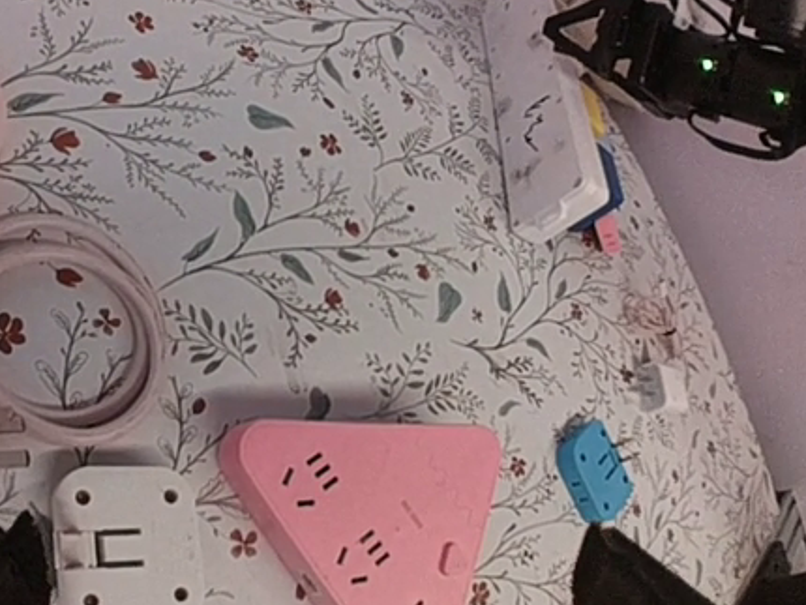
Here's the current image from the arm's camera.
Tell me the sideways distance I'd have to cover to line up with the white plug near 124,519. Measure in centimetres.
7.1 to the left
How much further along its pointing direction must the tool tip go to reach the level of the white plug near 124,519, in centimetres?
9.4
